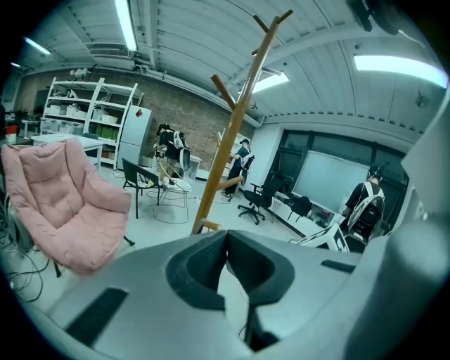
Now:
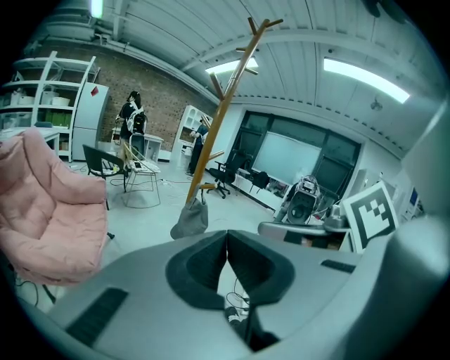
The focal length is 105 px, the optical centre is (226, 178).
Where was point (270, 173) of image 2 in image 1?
[312, 198]
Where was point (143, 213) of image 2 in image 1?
[168, 228]
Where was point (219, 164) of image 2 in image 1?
[255, 186]
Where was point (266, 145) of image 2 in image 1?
[308, 165]
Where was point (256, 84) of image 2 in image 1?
[291, 100]
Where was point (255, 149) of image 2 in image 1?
[296, 170]
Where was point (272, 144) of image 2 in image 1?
[314, 164]
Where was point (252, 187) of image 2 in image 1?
[290, 214]
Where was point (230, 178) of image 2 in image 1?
[266, 202]
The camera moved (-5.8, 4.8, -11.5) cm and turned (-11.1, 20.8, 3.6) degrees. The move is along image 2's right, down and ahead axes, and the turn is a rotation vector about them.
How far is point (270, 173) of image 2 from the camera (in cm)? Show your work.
Same point in image 1: (312, 198)
Lens distortion: too large to triangulate
Depth ≈ 284.4 cm
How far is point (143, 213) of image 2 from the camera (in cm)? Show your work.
Same point in image 1: (168, 228)
Lens distortion: too large to triangulate
Depth ≈ 101.7 cm
